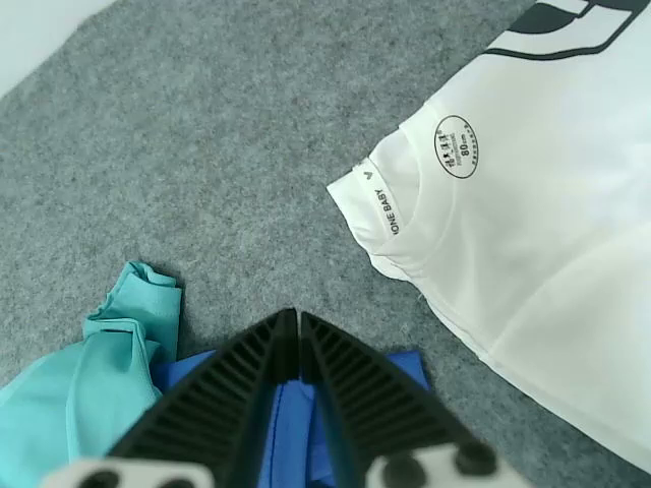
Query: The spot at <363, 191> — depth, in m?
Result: 0.238 meters.
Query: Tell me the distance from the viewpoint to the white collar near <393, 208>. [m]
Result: 0.231 meters.
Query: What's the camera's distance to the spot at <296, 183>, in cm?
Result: 28.8 centimeters.
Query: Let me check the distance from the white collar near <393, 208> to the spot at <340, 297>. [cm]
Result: 6.3 centimeters.
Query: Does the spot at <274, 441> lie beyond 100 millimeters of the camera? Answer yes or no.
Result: Yes.
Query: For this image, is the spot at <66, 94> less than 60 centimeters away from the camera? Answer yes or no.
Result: Yes.
